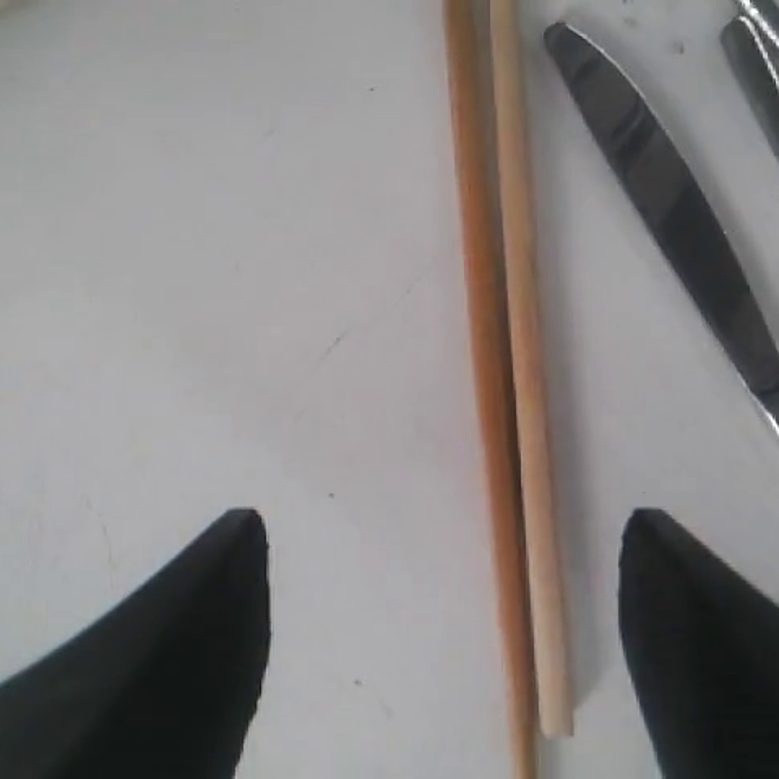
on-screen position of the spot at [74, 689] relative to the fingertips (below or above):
below
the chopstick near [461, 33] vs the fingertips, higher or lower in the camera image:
higher
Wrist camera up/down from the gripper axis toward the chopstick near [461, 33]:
up
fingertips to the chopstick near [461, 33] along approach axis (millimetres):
116
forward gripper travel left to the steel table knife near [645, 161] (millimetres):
102
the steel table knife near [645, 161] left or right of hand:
right
